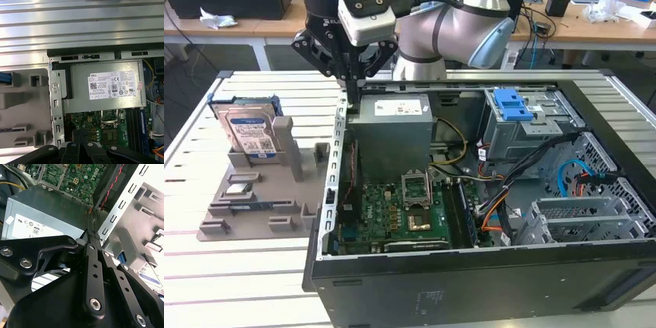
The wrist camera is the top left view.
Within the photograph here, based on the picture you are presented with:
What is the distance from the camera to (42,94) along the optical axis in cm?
36.0

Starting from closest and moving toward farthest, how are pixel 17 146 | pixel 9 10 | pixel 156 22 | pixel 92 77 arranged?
pixel 92 77 → pixel 17 146 → pixel 9 10 → pixel 156 22

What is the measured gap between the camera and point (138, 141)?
0.36 metres

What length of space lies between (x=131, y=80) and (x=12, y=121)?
0.31m

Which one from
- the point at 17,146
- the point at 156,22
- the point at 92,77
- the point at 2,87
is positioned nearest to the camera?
the point at 92,77

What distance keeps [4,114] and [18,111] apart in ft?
0.13

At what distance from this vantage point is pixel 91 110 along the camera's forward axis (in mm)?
220

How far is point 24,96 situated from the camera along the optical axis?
0.35 metres

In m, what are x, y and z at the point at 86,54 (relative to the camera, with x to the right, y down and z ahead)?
(0.006, -0.042, 0.214)

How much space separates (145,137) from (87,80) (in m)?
0.24

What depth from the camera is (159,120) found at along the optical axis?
0.38m

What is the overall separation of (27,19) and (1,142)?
0.35 m

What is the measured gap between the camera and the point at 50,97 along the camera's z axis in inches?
7.92

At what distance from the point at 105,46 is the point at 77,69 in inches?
2.23

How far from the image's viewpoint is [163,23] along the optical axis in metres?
0.42

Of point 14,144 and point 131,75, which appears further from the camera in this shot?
point 14,144

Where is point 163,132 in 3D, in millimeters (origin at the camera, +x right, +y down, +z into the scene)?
(224, 140, 385)

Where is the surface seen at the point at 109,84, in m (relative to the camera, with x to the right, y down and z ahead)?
(0.045, 0.004, 0.225)

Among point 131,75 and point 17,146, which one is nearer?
point 131,75

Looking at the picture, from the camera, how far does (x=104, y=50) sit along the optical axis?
0.21 metres

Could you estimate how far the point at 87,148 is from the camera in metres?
0.11

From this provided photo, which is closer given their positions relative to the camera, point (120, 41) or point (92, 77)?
point (92, 77)

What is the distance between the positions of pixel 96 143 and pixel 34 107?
0.898 ft
